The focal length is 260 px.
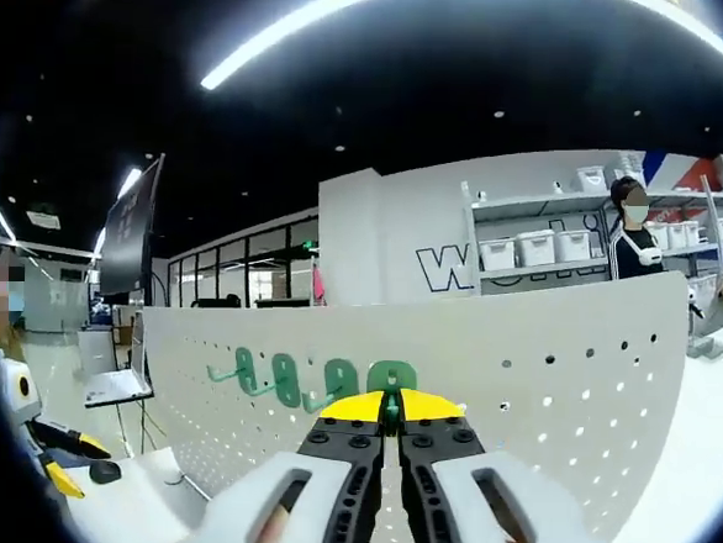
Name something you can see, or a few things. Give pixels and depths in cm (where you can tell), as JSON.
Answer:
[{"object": "pegboard", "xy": [557, 373], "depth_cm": 10.7}, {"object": "person", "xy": [631, 231]}, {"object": "hook assembly", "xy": [286, 381], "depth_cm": 18.6}]

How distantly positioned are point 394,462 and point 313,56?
212.5 cm

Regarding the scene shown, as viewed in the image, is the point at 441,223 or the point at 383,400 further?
the point at 441,223

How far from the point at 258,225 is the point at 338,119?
108.17 inches

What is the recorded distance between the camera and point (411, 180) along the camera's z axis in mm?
2798

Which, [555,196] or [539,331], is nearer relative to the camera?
[539,331]

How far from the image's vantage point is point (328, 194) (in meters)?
3.02

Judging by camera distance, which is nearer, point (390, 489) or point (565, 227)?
point (390, 489)

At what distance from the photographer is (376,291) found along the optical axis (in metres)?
2.64

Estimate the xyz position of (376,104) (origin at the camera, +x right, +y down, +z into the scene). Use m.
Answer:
(0.100, -1.432, 1.908)

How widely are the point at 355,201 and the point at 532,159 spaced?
6.732ft

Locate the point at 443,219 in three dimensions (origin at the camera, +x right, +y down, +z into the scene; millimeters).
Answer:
(850, -550, 2594)

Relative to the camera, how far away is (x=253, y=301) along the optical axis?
422.9 cm

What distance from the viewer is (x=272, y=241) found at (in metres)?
4.18

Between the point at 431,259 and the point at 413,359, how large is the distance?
2560 mm

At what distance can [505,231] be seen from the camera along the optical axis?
2.19 meters

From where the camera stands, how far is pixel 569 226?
6.386 feet

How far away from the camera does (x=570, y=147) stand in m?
1.98
